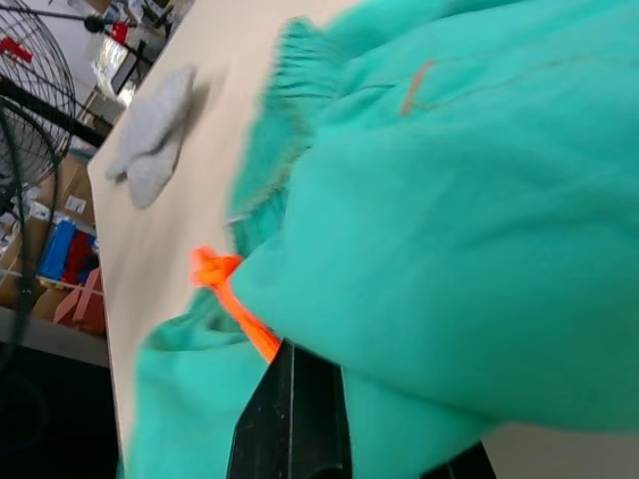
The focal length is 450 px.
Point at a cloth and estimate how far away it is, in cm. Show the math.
Location: (152, 129)
Opposite edges: (131, 197), (173, 72)
Apparent size = √((173 - 131)² + (197 - 72)²) = 132 px
Real size ≈ 12.8 cm
Depth = focal length · real size / apparent size = 450 · 12.8 / 132 = 43.6 cm
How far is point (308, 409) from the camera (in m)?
0.061
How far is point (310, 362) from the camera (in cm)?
6.6
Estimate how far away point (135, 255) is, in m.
0.385
